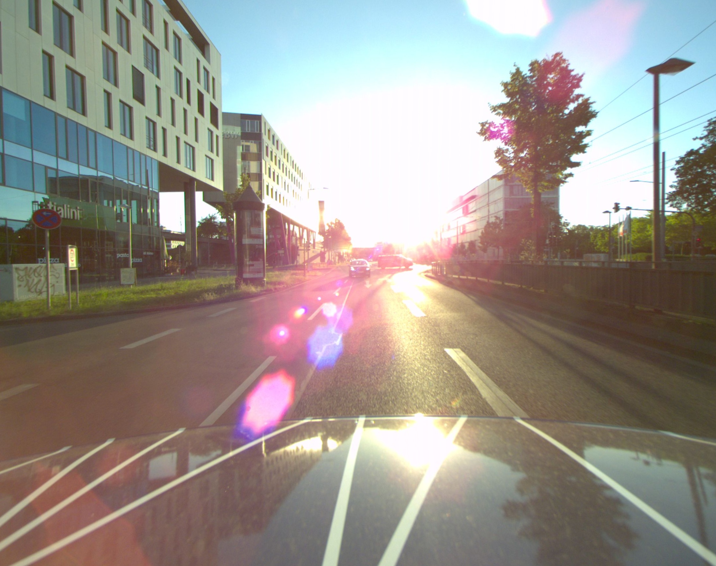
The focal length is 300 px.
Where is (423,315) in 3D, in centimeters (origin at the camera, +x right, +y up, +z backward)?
(190, -92, -873)

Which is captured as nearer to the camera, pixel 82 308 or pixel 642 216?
pixel 82 308

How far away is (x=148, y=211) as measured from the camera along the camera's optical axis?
26.1 m

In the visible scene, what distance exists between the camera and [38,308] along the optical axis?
9.88 m

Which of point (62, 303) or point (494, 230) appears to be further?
point (494, 230)

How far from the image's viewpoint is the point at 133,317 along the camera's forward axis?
30.5 feet

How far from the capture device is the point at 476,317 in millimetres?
8169

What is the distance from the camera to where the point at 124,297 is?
484 inches

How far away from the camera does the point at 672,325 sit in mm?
5198

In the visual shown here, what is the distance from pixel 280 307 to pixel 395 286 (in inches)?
308

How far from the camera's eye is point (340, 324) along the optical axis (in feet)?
25.9

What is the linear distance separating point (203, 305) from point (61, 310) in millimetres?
3826

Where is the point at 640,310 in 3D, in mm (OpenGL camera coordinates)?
(5387, -523, -5688)

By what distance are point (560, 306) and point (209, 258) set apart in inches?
2841

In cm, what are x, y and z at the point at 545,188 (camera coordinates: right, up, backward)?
(642, 322, -999)

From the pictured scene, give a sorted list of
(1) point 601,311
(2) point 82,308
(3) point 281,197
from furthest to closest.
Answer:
1. (3) point 281,197
2. (2) point 82,308
3. (1) point 601,311

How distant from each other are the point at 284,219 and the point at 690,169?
209 feet

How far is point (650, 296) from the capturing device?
5.47 m

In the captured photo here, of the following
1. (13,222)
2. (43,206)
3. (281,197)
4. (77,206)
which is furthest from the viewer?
(281,197)

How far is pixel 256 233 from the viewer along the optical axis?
49.7 ft

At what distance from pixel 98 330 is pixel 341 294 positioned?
29.0 feet

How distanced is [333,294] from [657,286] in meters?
11.2

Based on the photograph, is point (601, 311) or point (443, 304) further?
point (443, 304)
